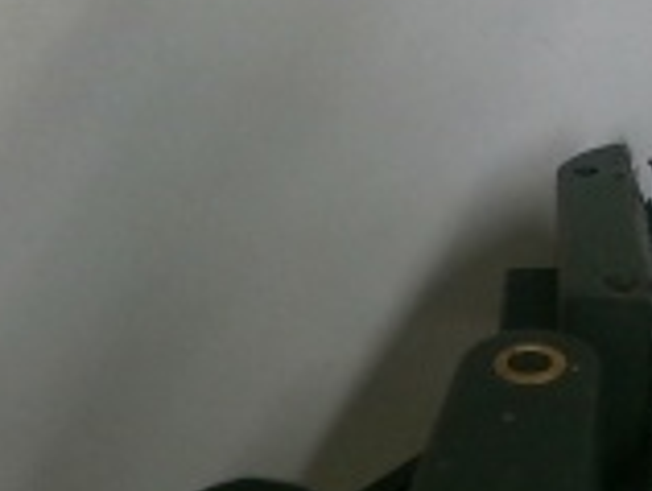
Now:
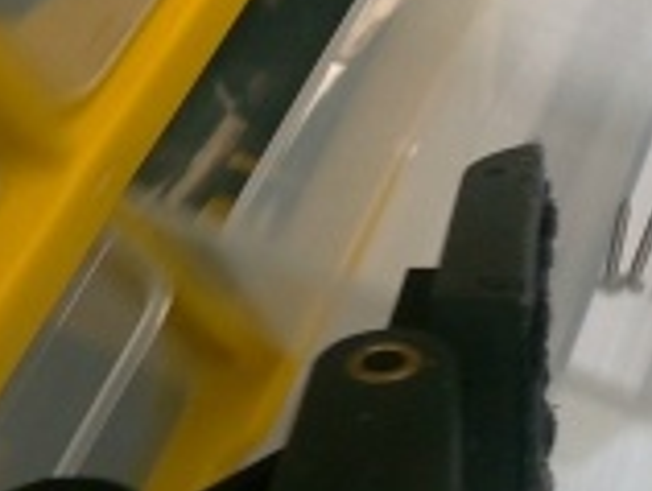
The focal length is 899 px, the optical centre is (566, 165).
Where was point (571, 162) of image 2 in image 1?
out of view
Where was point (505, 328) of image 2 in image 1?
on the gripper
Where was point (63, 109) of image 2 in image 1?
out of view
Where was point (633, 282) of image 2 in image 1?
out of view
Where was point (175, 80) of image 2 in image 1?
out of view
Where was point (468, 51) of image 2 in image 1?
out of view
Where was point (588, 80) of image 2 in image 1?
out of view
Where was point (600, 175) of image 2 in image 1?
out of view
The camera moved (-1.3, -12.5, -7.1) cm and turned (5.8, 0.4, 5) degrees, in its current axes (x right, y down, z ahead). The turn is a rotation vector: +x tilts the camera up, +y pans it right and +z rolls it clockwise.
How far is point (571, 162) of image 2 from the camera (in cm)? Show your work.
Match in image 1: out of view, so can't triangulate
Estimated depth: about 25.3 cm
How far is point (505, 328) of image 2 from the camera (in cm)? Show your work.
Match in image 1: it moves with the camera, so can't triangulate
Estimated depth: about 7.6 cm
